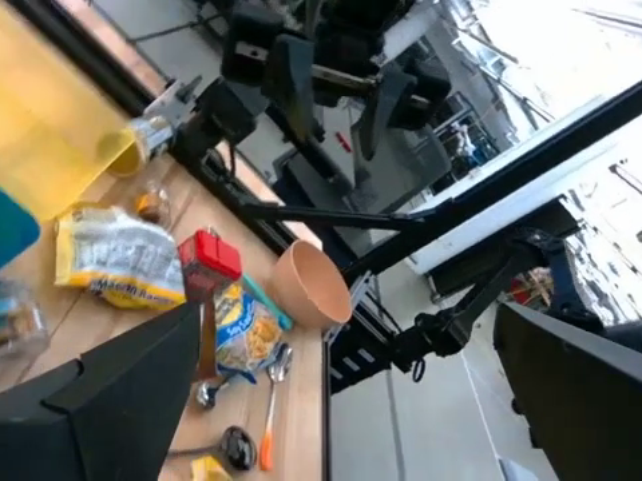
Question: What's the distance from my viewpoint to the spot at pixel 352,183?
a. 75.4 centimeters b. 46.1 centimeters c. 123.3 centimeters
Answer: c. 123.3 centimeters

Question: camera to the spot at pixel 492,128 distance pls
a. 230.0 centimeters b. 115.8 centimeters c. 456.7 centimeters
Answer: c. 456.7 centimeters

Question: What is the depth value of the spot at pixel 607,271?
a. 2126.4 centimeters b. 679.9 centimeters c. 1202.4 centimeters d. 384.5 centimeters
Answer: d. 384.5 centimeters

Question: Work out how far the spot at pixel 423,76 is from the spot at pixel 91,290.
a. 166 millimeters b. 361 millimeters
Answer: b. 361 millimeters

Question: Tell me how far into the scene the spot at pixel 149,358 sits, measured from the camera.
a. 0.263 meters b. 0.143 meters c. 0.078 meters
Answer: c. 0.078 meters

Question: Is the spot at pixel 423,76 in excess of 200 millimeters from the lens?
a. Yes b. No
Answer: a. Yes

